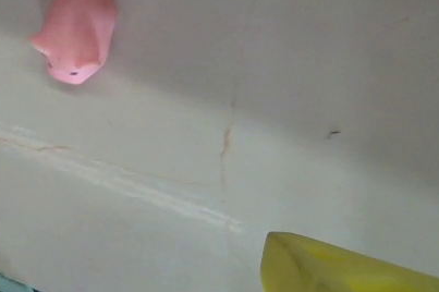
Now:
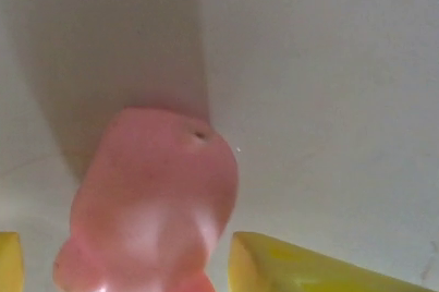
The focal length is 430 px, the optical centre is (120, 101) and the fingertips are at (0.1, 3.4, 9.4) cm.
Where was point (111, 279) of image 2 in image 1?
[53, 46]
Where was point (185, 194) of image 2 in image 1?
[85, 5]
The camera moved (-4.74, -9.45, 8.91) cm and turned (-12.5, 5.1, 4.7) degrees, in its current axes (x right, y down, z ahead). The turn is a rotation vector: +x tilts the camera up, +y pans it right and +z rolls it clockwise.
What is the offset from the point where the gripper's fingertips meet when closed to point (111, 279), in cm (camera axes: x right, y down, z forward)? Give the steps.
In image 1: (53, 46)
Lens distortion: small
Corrected for the turn = (53, 46) rotated by (12.5, -5.1, -4.7) degrees = (0, -48)
Disparity in y = -48 − 279 = -327 px
Pixels from centre = -48 − 101 = -149 px
Depth = (focal length × move down − pixels from centre × move ahead) ÷ disparity = (430 × (-9.45) − (-149) × 8.91) ÷ (-327) = (-4063.5 − (-1327.59)) ÷ (-327) = -2735.91 ÷ (-327) = 8.4 cm
Right of the camera = (x − centre x) × depth ÷ focal length = (111 − 120) × 8.4 ÷ 430 = -0.2 cm
Down from the camera = (y − centre y) × depth ÷ focal length = (279 − 101) × 8.4 ÷ 430 = 3.5 cm
From the fingertips = (right, down, depth) − fingertips = (-0.2, 3.5, 8.4) − (0.1, 3.4, 9.4) = (-0.3, 0.1, -1.0) cm
If I closed now, would that point be between the fingertips? yes
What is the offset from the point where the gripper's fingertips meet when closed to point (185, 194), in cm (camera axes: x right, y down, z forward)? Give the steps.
In image 1: (85, 5)
Lens distortion: small
Corrected for the turn = (85, 5) rotated by (12.5, -5.1, -4.7) degrees = (29, -97)
Disparity in y = -97 − 194 = -291 px
Pixels from centre = -97 − 101 = -198 px
Depth = (focal length × move down − pixels from centre × move ahead) ÷ disparity = (430 × (-9.45) − (-198) × 8.91) ÷ (-291) = (-4063.5 − (-1764.18)) ÷ (-291) = -2299.32 ÷ (-291) = 7.9 cm
Right of the camera = (x − centre x) × depth ÷ focal length = (185 − 120) × 7.9 ÷ 430 = 1.2 cm
Down from the camera = (y − centre y) × depth ÷ focal length = (194 − 101) × 7.9 ÷ 430 = 1.7 cm
From the fingertips = (right, down, depth) − fingertips = (1.2, 1.7, 7.9) − (0.1, 3.4, 9.4) = (1.1, -1.7, -1.5) cm
If I closed now, would that point be between the fingertips? no
